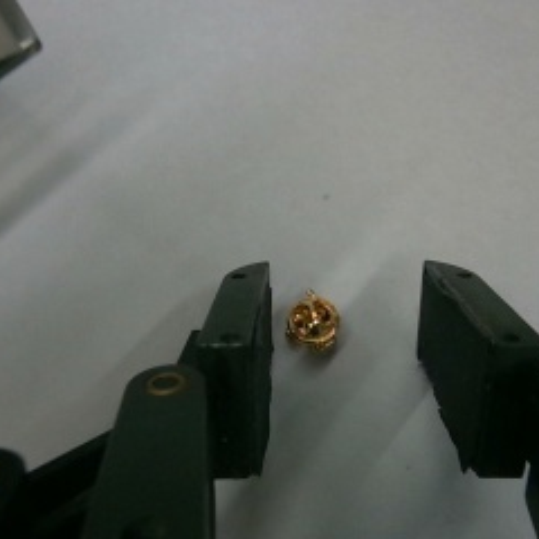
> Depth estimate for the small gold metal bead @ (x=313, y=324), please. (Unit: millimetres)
111 millimetres or so.
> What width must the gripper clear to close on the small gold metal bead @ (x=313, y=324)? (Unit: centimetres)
1.1 centimetres, roughly.
